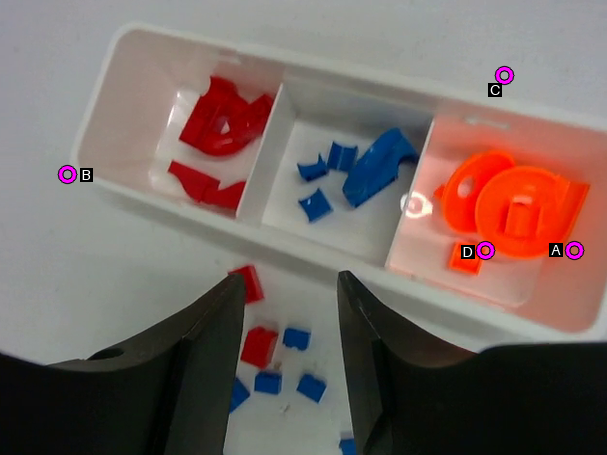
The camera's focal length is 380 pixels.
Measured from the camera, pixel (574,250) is 0.182m away.
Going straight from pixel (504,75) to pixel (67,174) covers 0.318m.
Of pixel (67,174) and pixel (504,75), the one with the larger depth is pixel (67,174).
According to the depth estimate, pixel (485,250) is 0.215m from the camera.
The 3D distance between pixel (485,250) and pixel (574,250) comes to 0.043m.
